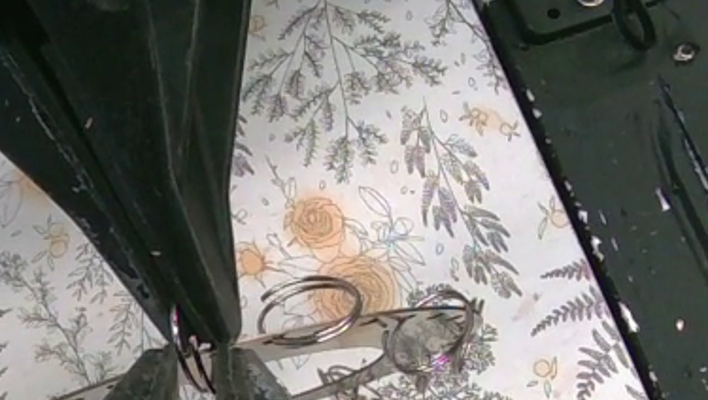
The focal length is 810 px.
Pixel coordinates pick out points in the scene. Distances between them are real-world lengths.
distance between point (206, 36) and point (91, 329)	26.6 centimetres
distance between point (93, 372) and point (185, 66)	27.9 centimetres
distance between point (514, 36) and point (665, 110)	8.1 centimetres
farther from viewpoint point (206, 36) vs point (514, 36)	point (514, 36)
